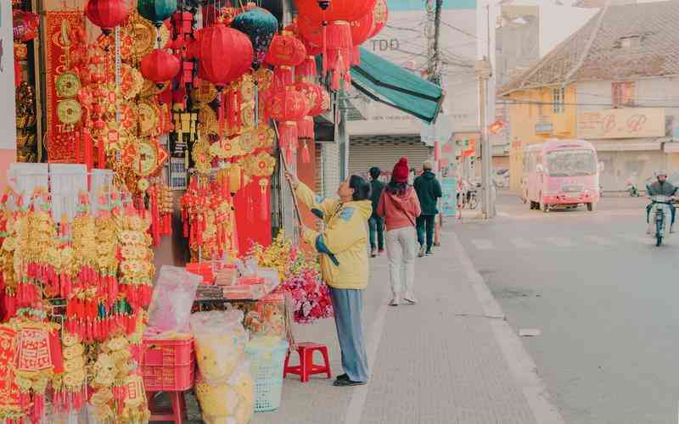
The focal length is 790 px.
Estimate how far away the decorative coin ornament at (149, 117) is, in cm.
725.4
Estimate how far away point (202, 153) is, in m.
8.305
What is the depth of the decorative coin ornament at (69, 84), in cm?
680.5
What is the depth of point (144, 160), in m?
7.164
